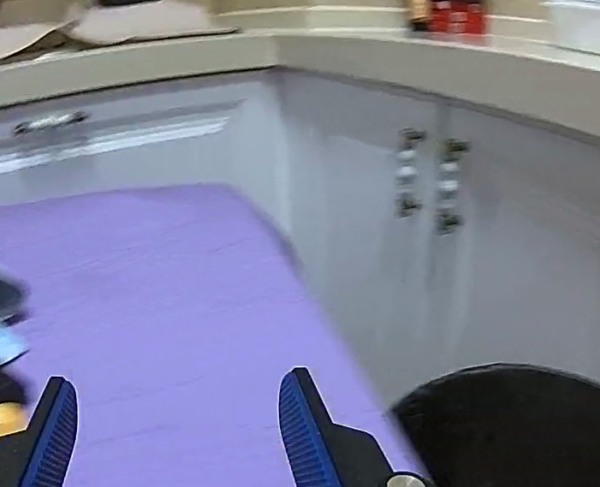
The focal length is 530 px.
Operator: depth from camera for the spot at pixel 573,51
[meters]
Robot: Approximately 0.738 m.
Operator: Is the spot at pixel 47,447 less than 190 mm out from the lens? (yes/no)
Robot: yes
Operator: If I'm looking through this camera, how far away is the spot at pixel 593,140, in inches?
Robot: It's about 17.6 in away.
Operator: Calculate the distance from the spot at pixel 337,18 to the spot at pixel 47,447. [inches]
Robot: About 41.6 in.
